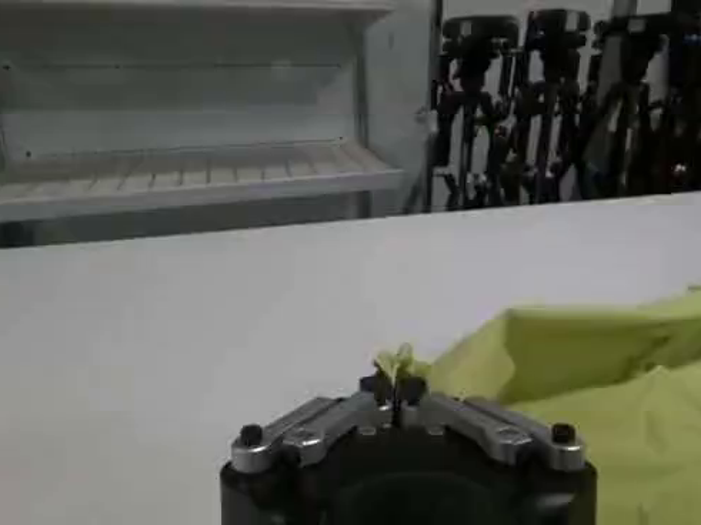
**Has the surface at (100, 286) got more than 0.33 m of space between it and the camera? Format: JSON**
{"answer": true}

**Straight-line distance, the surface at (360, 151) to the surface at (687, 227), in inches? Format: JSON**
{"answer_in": 32.6}

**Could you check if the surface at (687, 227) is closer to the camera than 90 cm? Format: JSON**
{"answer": true}

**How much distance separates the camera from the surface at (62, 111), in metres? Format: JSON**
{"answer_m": 1.174}

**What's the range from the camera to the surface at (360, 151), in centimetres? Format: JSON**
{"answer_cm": 125.1}

